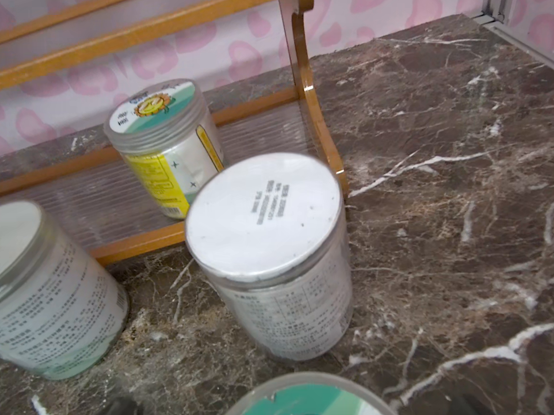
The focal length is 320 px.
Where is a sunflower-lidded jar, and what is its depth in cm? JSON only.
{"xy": [159, 128], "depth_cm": 24.4}
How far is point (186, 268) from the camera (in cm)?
29.3
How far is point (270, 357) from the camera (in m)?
0.221
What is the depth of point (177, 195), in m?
0.285
